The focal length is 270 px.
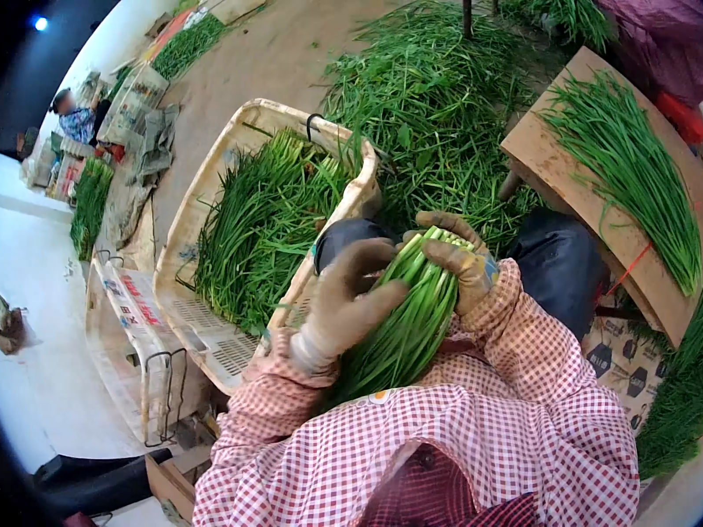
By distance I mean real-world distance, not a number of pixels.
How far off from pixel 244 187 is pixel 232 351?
18.94 inches

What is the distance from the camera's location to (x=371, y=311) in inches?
9.58

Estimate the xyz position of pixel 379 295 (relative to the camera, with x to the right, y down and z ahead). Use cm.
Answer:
(2.5, 2.9, 24.1)

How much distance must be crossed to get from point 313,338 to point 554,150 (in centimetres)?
48.2

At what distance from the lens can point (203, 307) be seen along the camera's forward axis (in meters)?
0.834

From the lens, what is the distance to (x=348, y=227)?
0.445 metres

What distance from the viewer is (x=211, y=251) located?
801 mm

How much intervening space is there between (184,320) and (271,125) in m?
0.636

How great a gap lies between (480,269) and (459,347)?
145mm

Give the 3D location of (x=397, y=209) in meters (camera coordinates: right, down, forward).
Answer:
(0.137, -0.160, 0.787)

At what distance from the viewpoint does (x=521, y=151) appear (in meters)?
0.364

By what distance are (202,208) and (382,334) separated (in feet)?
2.261

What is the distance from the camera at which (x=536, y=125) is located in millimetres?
352

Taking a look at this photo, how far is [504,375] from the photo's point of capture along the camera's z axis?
0.274 m

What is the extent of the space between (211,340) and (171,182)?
1074 mm

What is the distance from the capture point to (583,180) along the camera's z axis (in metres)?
0.321

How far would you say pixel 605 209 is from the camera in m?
0.300

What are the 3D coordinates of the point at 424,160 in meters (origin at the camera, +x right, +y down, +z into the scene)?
(0.197, -0.285, 0.685)
